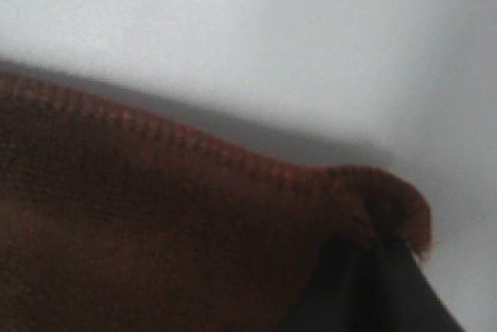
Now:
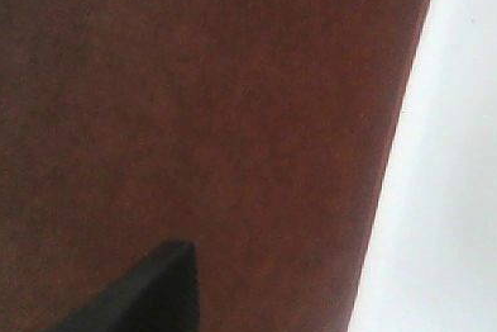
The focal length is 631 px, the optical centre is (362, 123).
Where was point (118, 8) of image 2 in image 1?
out of view
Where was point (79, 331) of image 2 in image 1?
on the gripper
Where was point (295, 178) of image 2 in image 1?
out of view
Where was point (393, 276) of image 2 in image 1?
out of view
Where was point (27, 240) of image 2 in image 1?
out of view
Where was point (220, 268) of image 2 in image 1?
out of view
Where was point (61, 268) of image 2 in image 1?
out of view
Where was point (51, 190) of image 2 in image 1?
out of view
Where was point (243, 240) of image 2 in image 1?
out of view
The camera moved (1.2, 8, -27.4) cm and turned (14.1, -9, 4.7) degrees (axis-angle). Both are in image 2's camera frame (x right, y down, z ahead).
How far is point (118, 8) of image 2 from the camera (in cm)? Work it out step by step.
Same point in image 1: out of view, so can't triangulate
Depth by eye ≈ 40.6 cm
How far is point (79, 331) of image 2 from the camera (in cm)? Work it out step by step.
Same point in image 1: it moves with the camera, so can't triangulate
Depth by eye ≈ 8.4 cm
